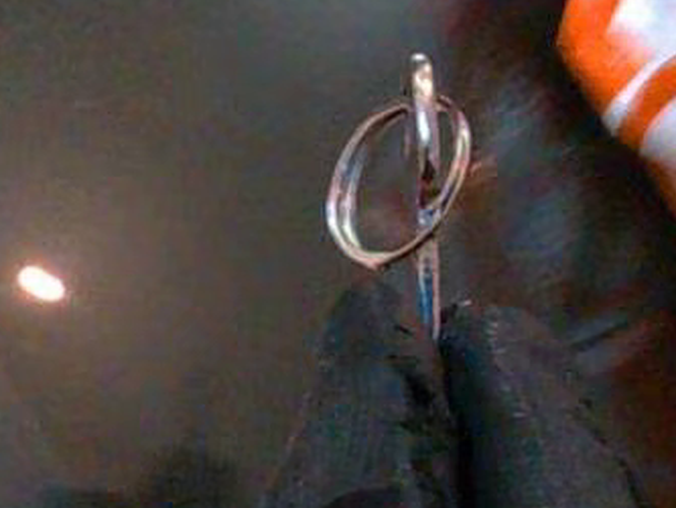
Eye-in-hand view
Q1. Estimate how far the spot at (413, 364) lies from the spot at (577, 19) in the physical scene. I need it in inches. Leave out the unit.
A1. 6.9

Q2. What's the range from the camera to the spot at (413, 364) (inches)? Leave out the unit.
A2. 2.9

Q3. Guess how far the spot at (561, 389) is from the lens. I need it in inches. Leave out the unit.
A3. 2.9

